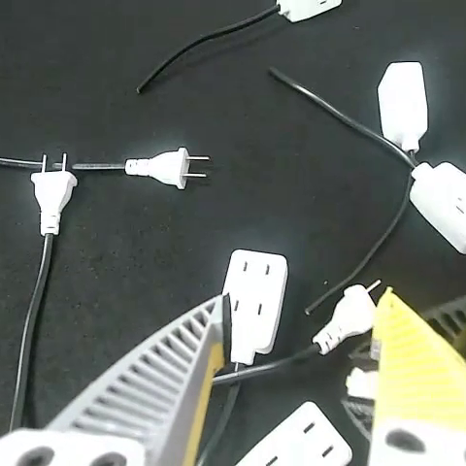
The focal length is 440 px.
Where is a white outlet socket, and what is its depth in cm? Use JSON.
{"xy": [255, 300], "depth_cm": 22.1}
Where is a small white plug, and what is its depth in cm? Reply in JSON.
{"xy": [344, 320], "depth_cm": 22.1}
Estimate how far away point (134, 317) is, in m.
0.238
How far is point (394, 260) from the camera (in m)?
0.252
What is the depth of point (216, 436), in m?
0.210
